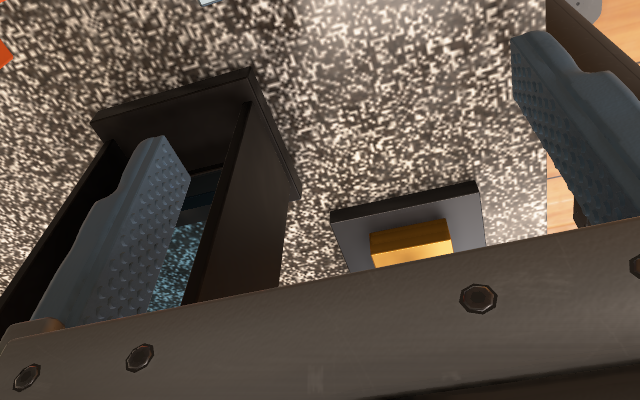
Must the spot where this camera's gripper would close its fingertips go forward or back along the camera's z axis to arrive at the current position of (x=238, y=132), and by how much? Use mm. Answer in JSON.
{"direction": "forward", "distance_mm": 293}

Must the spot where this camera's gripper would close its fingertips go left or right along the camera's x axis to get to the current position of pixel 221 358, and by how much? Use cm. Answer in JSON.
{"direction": "left", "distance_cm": 1.8}

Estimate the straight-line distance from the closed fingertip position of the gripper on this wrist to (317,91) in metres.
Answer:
0.373

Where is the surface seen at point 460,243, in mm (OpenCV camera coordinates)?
(187, 58, 625)

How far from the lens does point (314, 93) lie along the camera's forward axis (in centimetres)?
51.6

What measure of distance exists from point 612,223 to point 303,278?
26.28 inches

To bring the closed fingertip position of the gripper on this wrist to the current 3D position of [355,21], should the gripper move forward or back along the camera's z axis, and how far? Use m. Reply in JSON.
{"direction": "forward", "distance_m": 0.312}

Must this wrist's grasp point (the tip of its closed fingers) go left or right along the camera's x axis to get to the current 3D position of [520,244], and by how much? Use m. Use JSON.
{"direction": "right", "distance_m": 0.024}

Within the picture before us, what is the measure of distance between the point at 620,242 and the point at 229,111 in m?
0.471

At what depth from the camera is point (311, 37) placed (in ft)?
1.560

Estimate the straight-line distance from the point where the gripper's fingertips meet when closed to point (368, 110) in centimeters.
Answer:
38.6

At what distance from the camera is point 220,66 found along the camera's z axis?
0.498 m

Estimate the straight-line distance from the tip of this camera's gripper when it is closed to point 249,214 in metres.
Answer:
0.272

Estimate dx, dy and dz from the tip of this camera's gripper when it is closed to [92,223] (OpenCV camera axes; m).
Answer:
(-0.066, 0.034, -0.024)

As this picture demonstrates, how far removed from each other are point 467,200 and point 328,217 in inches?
7.11

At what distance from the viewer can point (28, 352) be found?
80 millimetres

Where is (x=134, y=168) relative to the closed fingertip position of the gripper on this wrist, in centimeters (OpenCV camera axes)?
(-6.1, 1.8, -0.8)

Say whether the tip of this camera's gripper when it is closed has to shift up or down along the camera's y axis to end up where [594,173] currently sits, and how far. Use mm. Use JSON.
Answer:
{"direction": "down", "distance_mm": 22}

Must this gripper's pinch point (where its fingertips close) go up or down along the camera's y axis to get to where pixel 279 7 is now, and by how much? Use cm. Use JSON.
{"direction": "up", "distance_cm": 16.0}

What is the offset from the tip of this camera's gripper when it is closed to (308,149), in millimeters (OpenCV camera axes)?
(-18, -33, 412)
